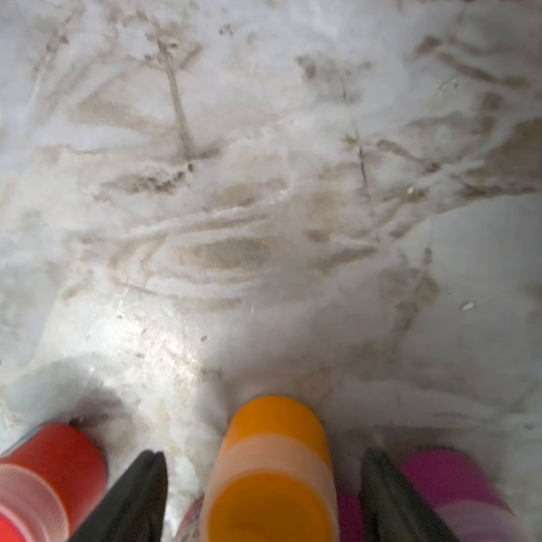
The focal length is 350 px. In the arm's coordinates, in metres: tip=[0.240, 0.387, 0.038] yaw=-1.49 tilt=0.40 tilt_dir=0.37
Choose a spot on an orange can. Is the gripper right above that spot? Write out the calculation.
Orange can: pixel (269, 509)
Spot straight below the gripper: (266, 467)
Gap right in the image ≈ 0.002 m
Gap up in the image ≈ 0.000 m
Image right, in the arm's axes = (cos(yaw), sin(yaw)) = (cos(-1.49), sin(-1.49)) = (0.081, -0.997)
Image up, in the arm's axes = (-sin(yaw), cos(yaw)) = (0.997, 0.081)
Move = gap right * image right + gap up * image up = 0.002 * (0.081, -0.997) + 0.000 * (0.997, 0.081) = (0.000, -0.002) m
Target = tip + move = (0.240, 0.387) + (0.000, -0.002) = (0.240, 0.385) m
Distance to move = sqrt(0.000^2 + (-0.002)^2) = 0.002 m
Lined up (within 0.02 m)? 0.002 < 0.02, so yes
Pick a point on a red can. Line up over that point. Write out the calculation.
Red can: pixel (11, 516)
Spot straight below the gripper: (266, 467)
Gap right in the image ≈ -0.066 m
Gap up in the image ≈ -0.010 m
Image right, in the arm's axes = (cos(yaw), sin(yaw)) = (cos(-1.49), sin(-1.49)) = (0.081, -0.997)
Image up, in the arm's axes = (-sin(yaw), cos(yaw)) = (0.997, 0.081)
Move = gap right * image right + gap up * image up = -0.066 * (0.081, -0.997) + (-0.010) * (0.997, 0.081) = (-0.015, 0.065) m
Target = tip + move = (0.240, 0.387) + (-0.015, 0.065) = (0.225, 0.452) m
Distance to move = sqrt((-0.015)^2 + 0.065^2) = 0.067 m
Lined up to begin with (within 0.02 m)? 0.067 >= 0.02, so no
